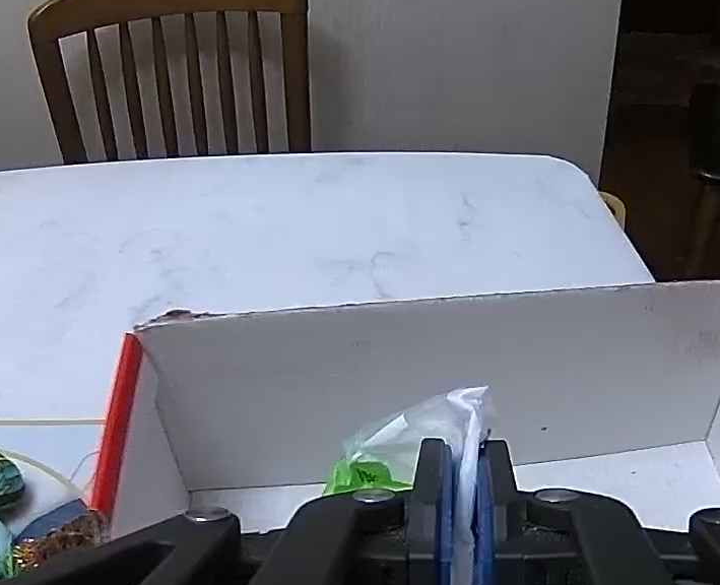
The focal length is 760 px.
Which of these is closer to the viewer: the surface at (x=286, y=175) or the wooden chair at (x=170, y=65)? The surface at (x=286, y=175).
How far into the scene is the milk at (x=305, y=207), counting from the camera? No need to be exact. I don't see any milk in this image.
